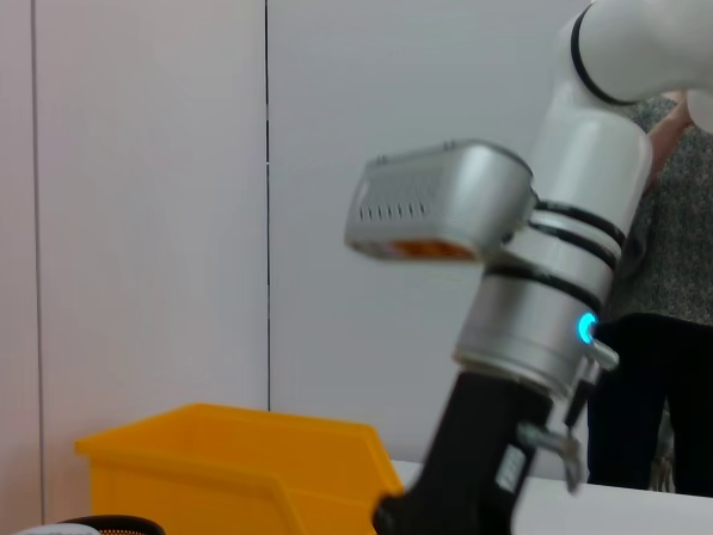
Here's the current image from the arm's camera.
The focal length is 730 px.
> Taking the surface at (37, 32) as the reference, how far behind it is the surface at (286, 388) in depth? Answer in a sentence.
Behind the surface at (37, 32), at a greater camera distance, sits the surface at (286, 388), by 37.6cm.
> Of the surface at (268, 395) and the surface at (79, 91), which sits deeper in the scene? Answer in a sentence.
Depth comparison of the surface at (268, 395) and the surface at (79, 91): the farther is the surface at (268, 395).
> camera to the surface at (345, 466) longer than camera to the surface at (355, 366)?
No.
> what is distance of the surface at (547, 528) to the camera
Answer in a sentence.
The surface at (547, 528) has a depth from the camera of 68.1cm.
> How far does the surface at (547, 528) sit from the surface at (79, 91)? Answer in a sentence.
The surface at (79, 91) and the surface at (547, 528) sit about 57.8cm from each other.
